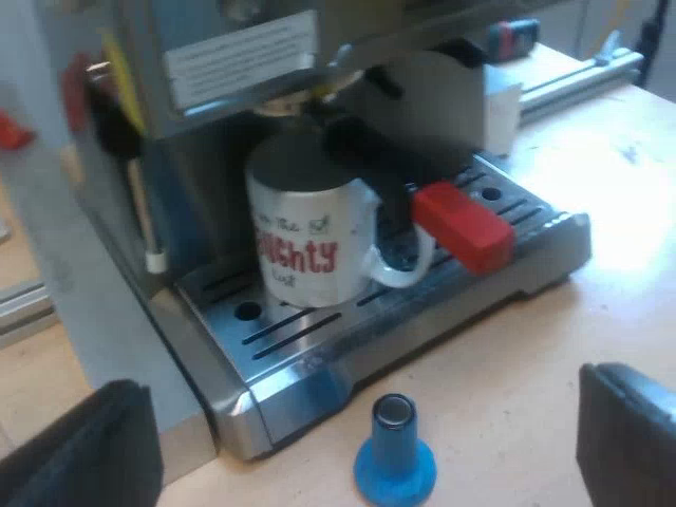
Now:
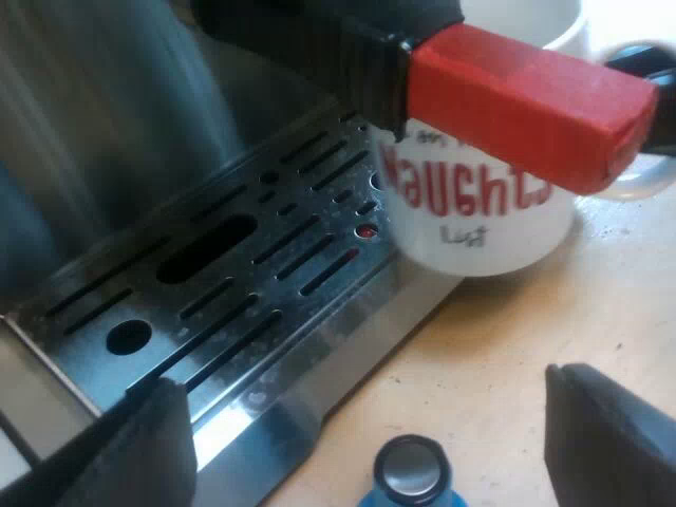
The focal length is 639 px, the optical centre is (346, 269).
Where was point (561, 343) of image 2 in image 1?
[528, 374]
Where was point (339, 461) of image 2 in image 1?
[360, 416]
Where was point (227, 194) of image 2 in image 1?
hidden
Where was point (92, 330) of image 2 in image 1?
[226, 303]
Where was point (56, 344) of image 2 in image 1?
[205, 307]
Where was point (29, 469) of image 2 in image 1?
[180, 374]
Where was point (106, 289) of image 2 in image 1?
[238, 280]
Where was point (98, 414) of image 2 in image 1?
[224, 351]
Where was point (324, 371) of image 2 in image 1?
[360, 354]
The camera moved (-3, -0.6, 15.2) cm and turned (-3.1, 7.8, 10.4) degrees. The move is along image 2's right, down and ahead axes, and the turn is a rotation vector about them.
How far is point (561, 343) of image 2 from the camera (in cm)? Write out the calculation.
Same point in image 1: (528, 374)
Lens distortion: small
Without the rotation = (528, 374) rotated by (3.1, -7.8, -10.4) degrees = (449, 311)
Shift in x = 449 - 561 = -112 px
Pixels from centre = 449 - 346 = 103 px
Depth = (focal length * move right - pixels from centre * move ahead) / shift = (639 * (-3) - 103 * 15.2) / (-112) = (-1917 - 1565.6) / (-112) = -3482.6 / (-112) = 31.1 cm
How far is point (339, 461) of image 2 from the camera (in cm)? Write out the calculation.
Same point in image 1: (360, 416)
Lens distortion: small
Without the rotation = (360, 416) rotated by (3.1, -7.8, -10.4) degrees = (297, 384)
Shift in y = 384 - 461 = -77 px
Pixels from centre = 384 - 269 = 115 px
Depth = (focal length * move down - pixels from centre * move ahead) / shift = (639 * (-0.6) - 115 * 15.2) / (-77) = (-383.4 - 1748) / (-77) = -2131.4 / (-77) = 27.7 cm
